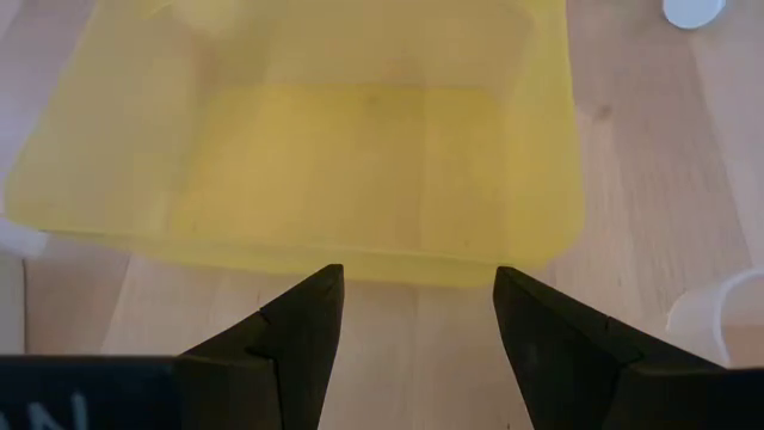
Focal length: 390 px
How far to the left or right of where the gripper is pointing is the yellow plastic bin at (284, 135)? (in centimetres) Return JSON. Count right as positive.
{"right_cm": -6.5}

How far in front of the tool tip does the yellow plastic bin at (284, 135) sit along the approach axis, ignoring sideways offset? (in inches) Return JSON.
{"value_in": 4.5}

